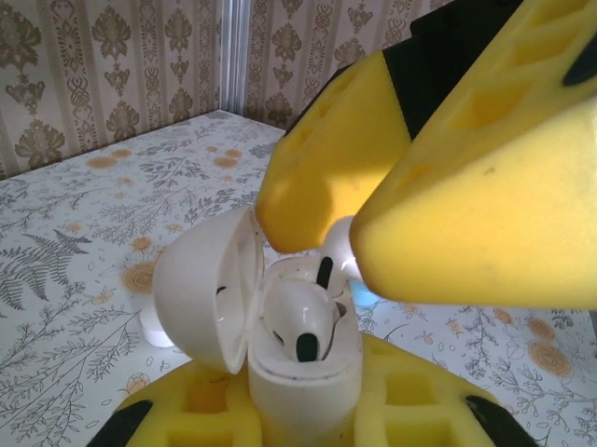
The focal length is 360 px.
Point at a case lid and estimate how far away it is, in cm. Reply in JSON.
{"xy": [208, 277], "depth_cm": 5.6}
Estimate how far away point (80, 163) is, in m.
0.524
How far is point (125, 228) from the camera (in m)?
0.416
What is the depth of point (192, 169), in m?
0.560
